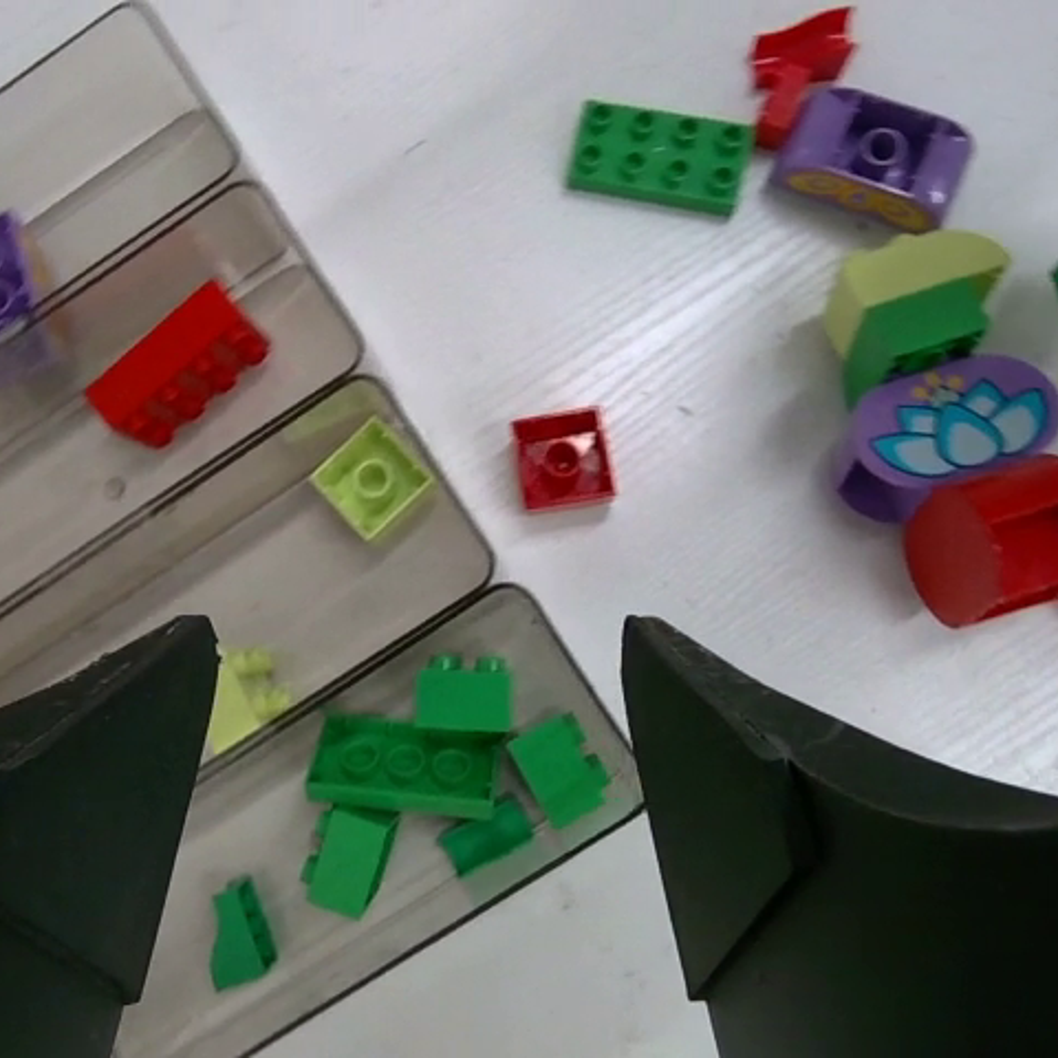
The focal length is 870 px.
(1) What's the spatial distance between the green lego at <646, 155> and the yellow-green lego at <907, 265> in inches? Digits only.
Solution: 4.0
(2) To grasp the green lego at <646, 155>, what opening width is needed in inches? Digits only.
Solution: 1.3
(3) Which sits closer to the camera, the green lego at <646, 155> or the yellow-green lego at <907, 265>, in this frame?
Solution: yellow-green lego
(4) Looking at this picture, how long is the green lego at <646, 155> in inches? Digits only.
Solution: 2.4
